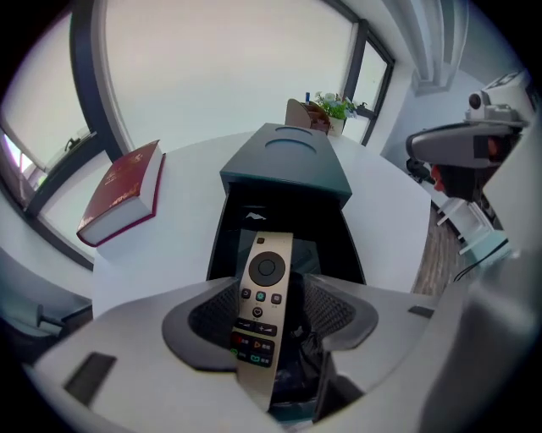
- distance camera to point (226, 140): 35.8 centimeters
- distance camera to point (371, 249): 16.0 centimeters
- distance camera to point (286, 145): 18.9 centimeters
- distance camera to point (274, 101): 64.7 centimeters
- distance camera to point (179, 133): 51.1 centimeters
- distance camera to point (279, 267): 10.3 centimeters
